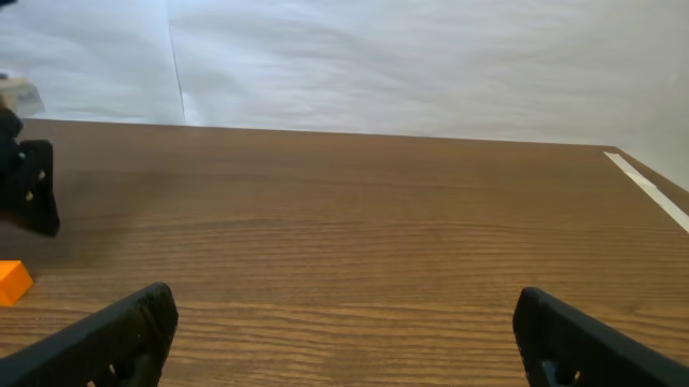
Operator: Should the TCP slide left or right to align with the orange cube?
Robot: Left
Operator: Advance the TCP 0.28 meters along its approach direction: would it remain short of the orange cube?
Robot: No
